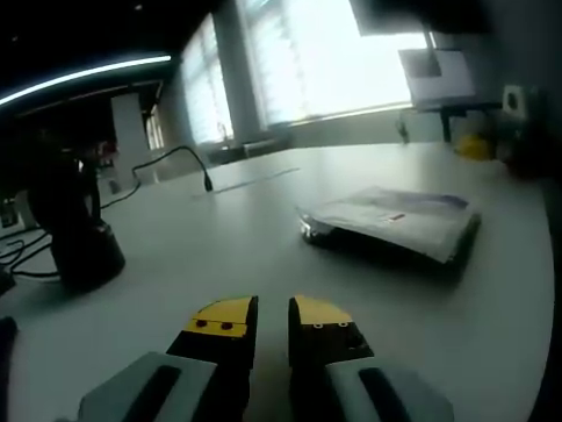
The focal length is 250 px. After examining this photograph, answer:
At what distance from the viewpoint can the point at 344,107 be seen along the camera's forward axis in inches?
61.53

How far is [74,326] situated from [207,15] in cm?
357.5

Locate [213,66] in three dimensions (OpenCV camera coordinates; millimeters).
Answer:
(-878, -1891, 2760)

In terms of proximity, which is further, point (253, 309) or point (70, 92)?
point (70, 92)

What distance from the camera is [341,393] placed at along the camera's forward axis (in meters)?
0.051

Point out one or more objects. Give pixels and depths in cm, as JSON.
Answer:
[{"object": "white table", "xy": [235, 235], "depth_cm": 30.3}]

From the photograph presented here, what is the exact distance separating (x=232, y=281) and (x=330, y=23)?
180.4 centimetres

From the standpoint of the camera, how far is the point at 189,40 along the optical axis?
9.785 feet

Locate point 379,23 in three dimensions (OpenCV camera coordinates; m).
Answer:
(0.394, -0.700, 0.685)

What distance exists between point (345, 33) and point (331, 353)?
1766 millimetres

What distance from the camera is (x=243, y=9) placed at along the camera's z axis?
6.244ft

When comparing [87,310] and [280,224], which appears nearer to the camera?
[87,310]

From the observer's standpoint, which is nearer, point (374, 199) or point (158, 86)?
point (374, 199)

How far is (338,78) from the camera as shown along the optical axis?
1.501m

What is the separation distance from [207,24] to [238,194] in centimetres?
328.7

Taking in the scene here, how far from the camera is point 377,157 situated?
2.187ft

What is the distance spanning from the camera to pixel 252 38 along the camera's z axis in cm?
199.1

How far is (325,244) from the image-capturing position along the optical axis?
0.230 metres
